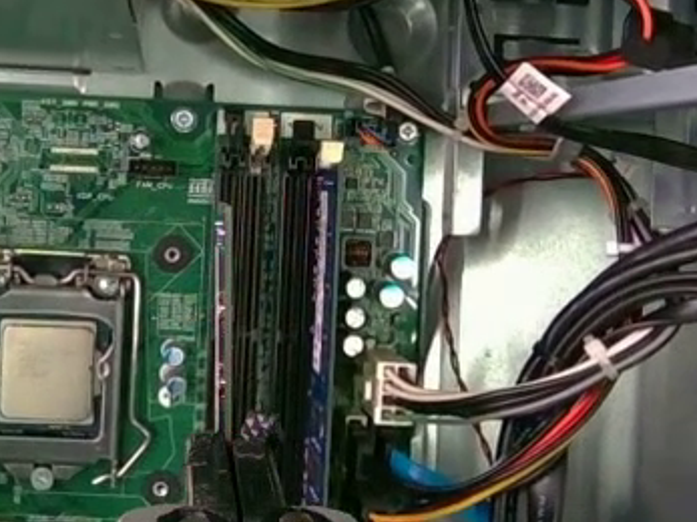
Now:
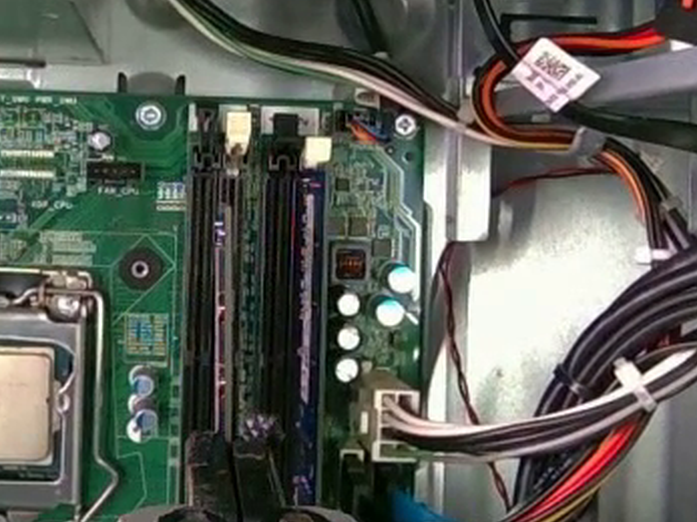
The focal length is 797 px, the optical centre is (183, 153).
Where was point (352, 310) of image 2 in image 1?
[359, 293]
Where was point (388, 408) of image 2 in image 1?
[389, 378]
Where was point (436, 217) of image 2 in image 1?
[434, 213]
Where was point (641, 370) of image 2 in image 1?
[607, 345]
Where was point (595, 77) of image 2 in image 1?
[567, 96]
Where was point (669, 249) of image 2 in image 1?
[634, 243]
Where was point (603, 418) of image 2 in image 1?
[573, 385]
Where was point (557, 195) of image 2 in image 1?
[542, 196]
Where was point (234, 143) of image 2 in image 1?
[258, 145]
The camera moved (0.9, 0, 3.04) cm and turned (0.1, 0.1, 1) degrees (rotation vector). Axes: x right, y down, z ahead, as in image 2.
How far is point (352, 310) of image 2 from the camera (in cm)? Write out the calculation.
Same point in image 1: (359, 293)
Lens distortion: small
Without the rotation = (359, 293) rotated by (-0.1, -0.1, -1) degrees = (360, 291)
Disparity in y = 291 - 310 = -19 px
Pixels from centre = 291 - 153 = 138 px
Depth = (focal length · move down - pixels from centre · move ahead) / disparity = (797 · 0 - 138 · 3.04) / (-19) = (0 - 419.52) / (-19) = -419.52 / (-19) = 22.1 cm
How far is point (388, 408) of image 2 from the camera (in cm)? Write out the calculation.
Same point in image 1: (389, 378)
Lens distortion: small
Without the rotation = (389, 378) rotated by (-0.1, -0.1, -1) degrees = (392, 376)
Disparity in y = 376 - 408 = -32 px
Pixels from centre = 376 - 153 = 223 px
Depth = (focal length · move down - pixels from centre · move ahead) / disparity = (797 · 0 - 223 · 3.04) / (-32) = (0 - 677.92) / (-32) = -677.92 / (-32) = 21.2 cm
